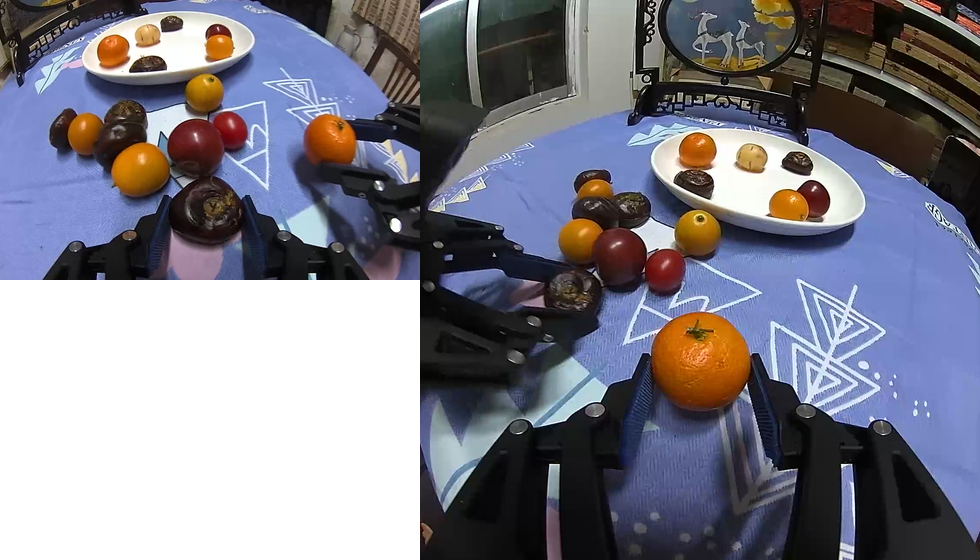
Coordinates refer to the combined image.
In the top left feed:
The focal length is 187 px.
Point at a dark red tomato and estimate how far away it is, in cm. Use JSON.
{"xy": [195, 147], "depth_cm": 11.7}
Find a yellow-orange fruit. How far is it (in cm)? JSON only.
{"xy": [204, 93], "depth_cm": 15.6}
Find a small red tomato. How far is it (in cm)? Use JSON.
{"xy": [231, 130], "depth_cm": 14.1}
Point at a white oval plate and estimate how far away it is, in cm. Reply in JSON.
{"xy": [238, 55], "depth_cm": 18.3}
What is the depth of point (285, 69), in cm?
23.6
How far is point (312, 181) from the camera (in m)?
0.140
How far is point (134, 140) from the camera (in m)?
0.124
